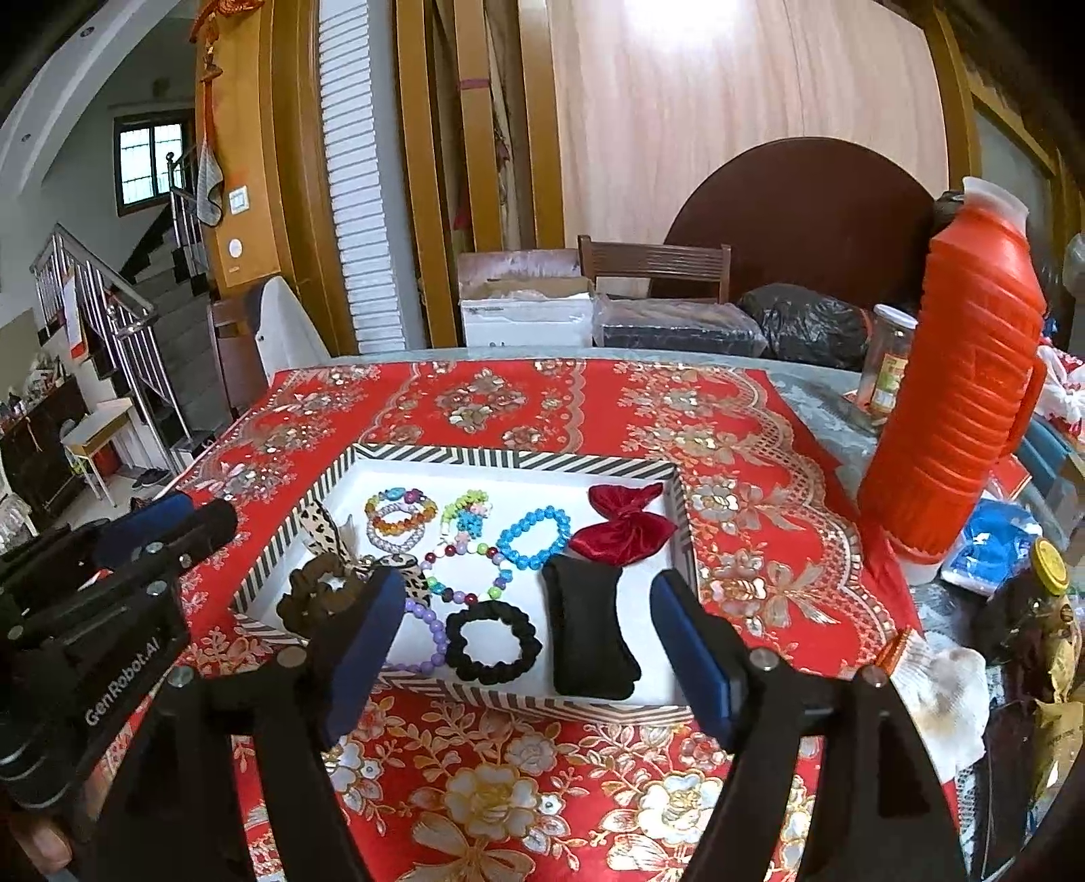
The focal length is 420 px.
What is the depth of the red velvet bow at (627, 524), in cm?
32.5
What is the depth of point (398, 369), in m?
0.661
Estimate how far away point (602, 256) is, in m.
0.911
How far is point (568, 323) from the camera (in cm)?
74.7
